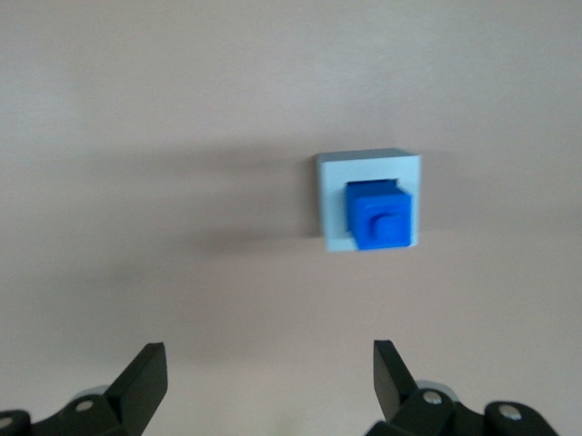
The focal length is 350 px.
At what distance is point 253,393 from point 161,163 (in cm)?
34.0

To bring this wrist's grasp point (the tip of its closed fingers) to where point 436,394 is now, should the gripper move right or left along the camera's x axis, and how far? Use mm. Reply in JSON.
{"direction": "right", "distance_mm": 49}

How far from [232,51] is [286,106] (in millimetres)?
82

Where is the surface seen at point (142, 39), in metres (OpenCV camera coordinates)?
(-0.162, -0.190, 0.369)

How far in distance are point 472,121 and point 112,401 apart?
1.382ft

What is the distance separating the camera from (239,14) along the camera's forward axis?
0.364 m

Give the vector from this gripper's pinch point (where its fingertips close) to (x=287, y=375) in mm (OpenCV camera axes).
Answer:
(0, 166, 331)

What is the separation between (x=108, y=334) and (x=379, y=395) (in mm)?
450

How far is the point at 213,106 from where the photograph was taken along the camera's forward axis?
1.274 ft

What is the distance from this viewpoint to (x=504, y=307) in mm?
458

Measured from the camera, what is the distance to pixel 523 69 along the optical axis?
380 mm

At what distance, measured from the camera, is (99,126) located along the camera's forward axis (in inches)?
15.42

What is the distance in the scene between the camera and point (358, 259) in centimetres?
43.9

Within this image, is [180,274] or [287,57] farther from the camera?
[180,274]

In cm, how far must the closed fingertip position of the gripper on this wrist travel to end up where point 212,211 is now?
28.7

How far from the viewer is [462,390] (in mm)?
497

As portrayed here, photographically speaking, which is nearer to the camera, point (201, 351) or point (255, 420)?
point (201, 351)

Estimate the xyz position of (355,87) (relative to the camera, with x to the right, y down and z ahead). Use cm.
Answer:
(6.6, -14.4, 38.5)

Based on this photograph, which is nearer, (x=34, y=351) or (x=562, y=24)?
(x=562, y=24)

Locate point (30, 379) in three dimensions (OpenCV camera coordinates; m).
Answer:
(-0.368, 0.224, 0.483)

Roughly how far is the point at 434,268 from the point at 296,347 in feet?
0.688

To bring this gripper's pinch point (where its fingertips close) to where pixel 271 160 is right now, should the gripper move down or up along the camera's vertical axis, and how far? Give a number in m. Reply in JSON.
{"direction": "up", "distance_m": 0.121}

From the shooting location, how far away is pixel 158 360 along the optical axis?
0.132 m

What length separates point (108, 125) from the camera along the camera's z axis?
392 mm

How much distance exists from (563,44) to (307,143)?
0.294m
